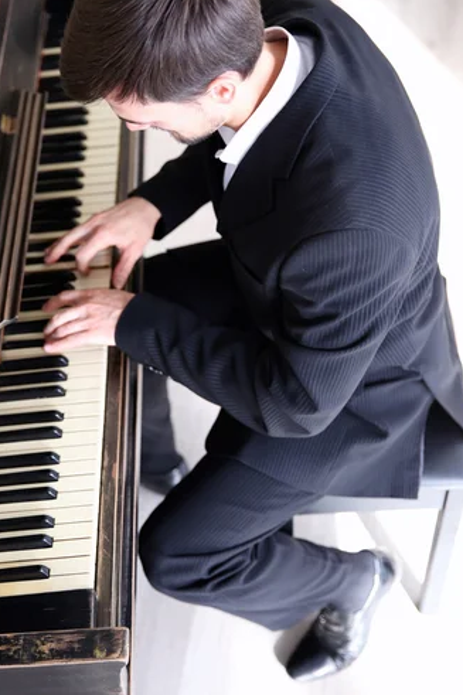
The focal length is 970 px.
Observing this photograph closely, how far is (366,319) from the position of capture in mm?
1275

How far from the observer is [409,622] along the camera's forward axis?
200 cm

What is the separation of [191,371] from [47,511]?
1.03 feet

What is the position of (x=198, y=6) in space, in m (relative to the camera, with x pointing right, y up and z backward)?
(-0.04, 0.41, -1.16)

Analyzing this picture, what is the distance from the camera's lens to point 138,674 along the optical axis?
197cm

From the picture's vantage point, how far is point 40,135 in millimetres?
1707

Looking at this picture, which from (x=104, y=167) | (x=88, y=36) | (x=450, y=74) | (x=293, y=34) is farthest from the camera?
(x=450, y=74)

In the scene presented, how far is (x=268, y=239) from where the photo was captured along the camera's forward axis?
1.34 meters

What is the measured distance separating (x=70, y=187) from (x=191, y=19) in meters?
0.68

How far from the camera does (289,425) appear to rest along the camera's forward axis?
1440 mm

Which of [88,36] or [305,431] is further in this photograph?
[305,431]

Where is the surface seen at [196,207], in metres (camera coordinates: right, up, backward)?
(-0.07, 0.27, -1.87)

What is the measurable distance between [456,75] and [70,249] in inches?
68.7

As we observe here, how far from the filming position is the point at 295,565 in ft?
5.55

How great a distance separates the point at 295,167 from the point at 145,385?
2.42 ft

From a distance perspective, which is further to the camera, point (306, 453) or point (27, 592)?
point (306, 453)

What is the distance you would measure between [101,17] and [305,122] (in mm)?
300

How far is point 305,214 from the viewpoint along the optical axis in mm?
1257

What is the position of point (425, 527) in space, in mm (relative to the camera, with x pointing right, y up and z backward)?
(421, -390, -2126)

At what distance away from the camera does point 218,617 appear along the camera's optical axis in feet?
6.68

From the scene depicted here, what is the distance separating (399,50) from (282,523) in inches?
76.4

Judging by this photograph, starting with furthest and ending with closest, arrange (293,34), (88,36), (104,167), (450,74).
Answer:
(450,74)
(104,167)
(293,34)
(88,36)
